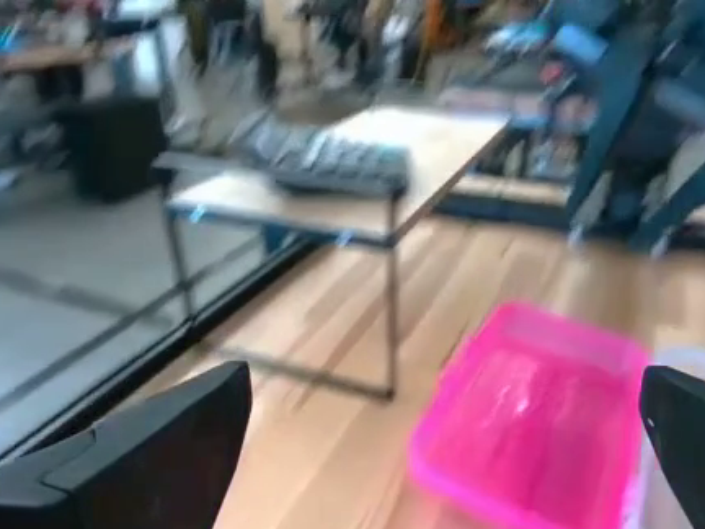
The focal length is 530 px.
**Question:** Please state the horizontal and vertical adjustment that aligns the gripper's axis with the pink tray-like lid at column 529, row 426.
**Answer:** right by 7.9 centimeters, down by 17.1 centimeters

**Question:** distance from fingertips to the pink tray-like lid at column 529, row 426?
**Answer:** 31.0 centimeters

